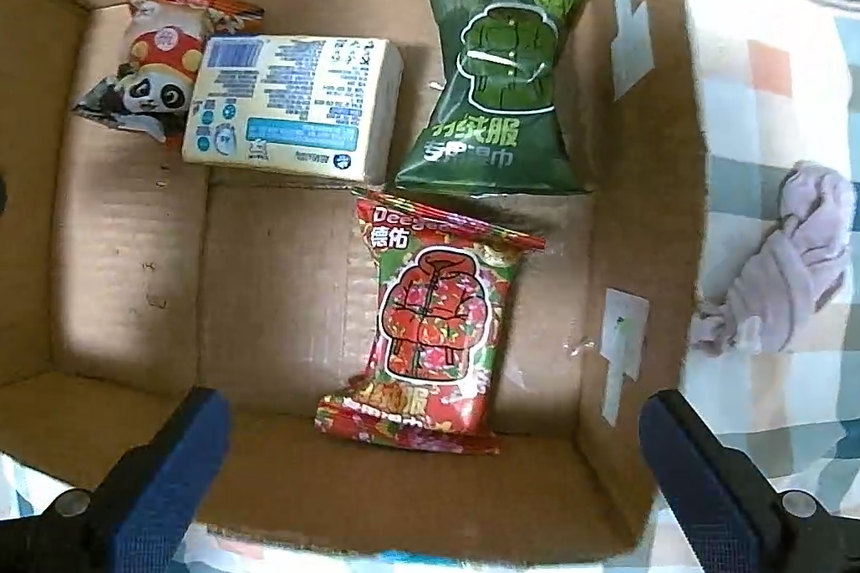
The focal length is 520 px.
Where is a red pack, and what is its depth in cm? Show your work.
Pixel: (438, 316)
Endpoints: (400, 446), (453, 208)
Size in the image = √((453 − 400)² + (446 − 208)²) = 244 px
Actual size ≈ 10.6 cm
Distance = focal length × actual size / size in the image = 520 × 10.6 / 244 = 22.6 cm
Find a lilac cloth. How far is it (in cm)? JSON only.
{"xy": [789, 266], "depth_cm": 20.3}
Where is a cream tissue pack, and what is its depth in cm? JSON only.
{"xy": [296, 108], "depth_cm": 20.3}
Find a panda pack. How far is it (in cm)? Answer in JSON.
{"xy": [166, 58], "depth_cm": 20.4}
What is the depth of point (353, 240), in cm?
24.6
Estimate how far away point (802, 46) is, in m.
0.226
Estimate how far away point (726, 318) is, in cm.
22.2
